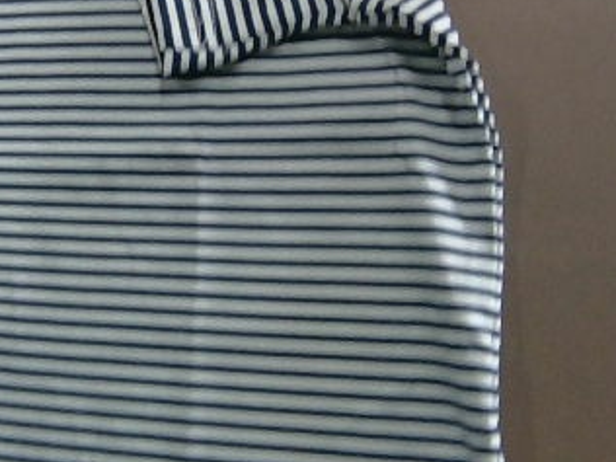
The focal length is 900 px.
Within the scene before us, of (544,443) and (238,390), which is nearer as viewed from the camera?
(544,443)

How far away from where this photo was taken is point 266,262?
13.19 inches

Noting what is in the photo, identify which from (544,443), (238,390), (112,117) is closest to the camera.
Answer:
(544,443)

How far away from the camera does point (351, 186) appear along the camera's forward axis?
0.331 m

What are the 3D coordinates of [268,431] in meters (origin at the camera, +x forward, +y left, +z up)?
(0.325, 0.014, -0.072)

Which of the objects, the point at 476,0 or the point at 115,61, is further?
the point at 115,61

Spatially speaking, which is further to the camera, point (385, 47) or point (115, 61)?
point (115, 61)

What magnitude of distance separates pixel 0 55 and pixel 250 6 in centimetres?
11.2

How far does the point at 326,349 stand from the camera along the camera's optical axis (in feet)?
1.066

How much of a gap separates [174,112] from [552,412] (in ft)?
0.576

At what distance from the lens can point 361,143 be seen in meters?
0.332

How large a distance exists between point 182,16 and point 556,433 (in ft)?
0.662

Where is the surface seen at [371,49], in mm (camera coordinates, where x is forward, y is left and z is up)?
(333, -23, 67)

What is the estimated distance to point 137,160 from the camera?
1.150ft

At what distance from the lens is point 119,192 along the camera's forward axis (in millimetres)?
349

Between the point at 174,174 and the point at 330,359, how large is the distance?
93 millimetres

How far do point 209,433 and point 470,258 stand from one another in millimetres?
113

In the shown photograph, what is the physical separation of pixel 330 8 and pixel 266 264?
98 millimetres

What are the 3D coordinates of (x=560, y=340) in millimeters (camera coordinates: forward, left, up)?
(311, -84, -36)

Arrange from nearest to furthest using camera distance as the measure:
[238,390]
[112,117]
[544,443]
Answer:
1. [544,443]
2. [238,390]
3. [112,117]

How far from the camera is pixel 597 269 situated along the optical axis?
312mm

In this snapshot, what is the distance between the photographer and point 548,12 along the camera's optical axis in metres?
0.324

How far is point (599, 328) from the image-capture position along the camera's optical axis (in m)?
0.310
